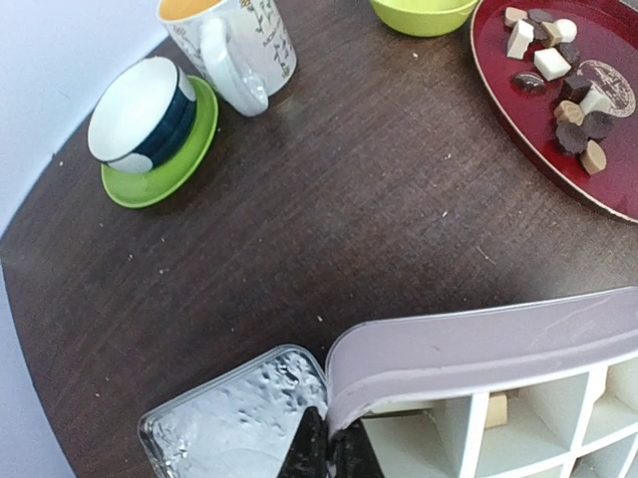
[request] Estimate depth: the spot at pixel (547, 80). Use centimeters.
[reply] 23.7cm
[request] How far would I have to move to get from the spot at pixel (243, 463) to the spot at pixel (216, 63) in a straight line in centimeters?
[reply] 29.8cm
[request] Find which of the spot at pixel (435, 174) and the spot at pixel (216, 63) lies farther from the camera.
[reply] the spot at pixel (435, 174)
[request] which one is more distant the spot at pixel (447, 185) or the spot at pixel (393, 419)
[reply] the spot at pixel (447, 185)
